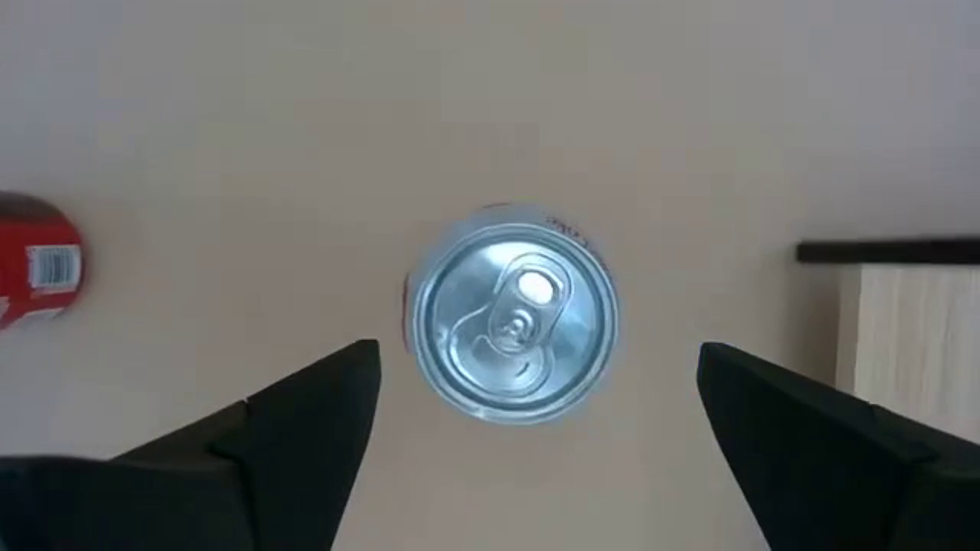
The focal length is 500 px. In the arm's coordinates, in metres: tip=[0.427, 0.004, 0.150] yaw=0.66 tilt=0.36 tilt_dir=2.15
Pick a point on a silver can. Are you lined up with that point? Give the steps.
Silver can: pixel (512, 305)
Where the gripper would land: (532, 347)
Error right in the picture: about -0.005 m
Error up in the picture: about 0.011 m
Picture right, in the arm's axes = (cos(yaw), sin(yaw)) = (cos(0.66), sin(0.66)) = (0.790, 0.613)
Picture up, in the arm's axes = (-sin(yaw), cos(yaw)) = (-0.613, 0.790)
Move = error right * picture right + error up * picture up = -0.005 * (0.790, 0.613) + 0.011 * (-0.613, 0.790) = (-0.011, 0.006) m
New position = tip + move = (0.427, 0.004) + (-0.011, 0.006) = (0.416, 0.010) m
Distance to move = sqrt((-0.011)^2 + 0.006^2) = 0.013 m
Lined up (within 0.02 m)? 0.013 < 0.02, so yes
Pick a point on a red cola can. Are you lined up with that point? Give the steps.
Red cola can: pixel (42, 267)
Where the gripper would land: (532, 347)
Error right in the picture: about -0.202 m
Error up in the picture: about 0.023 m
Picture right, in the arm's axes = (cos(yaw), sin(yaw)) = (cos(0.66), sin(0.66)) = (0.790, 0.613)
Picture up, in the arm's axes = (-sin(yaw), cos(yaw)) = (-0.613, 0.790)
Move = error right * picture right + error up * picture up = -0.202 * (0.790, 0.613) + 0.023 * (-0.613, 0.790) = (-0.174, -0.106) m
New position = tip + move = (0.427, 0.004) + (-0.174, -0.106) = (0.253, -0.102) m
Distance to move = sqrt((-0.174)^2 + (-0.106)^2) = 0.204 m
Lined up (within 0.02 m)? 0.204 >= 0.02, so no
